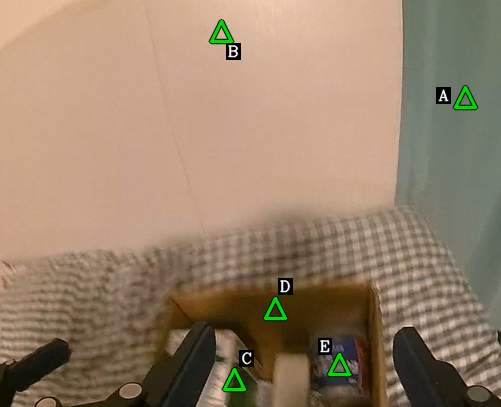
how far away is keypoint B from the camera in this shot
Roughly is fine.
14 inches.

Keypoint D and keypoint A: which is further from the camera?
Keypoint A.

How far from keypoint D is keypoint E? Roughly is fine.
3 inches.

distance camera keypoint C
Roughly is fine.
10 inches.

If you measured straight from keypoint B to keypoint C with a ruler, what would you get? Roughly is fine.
15 inches.

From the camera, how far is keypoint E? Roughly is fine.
10 inches.

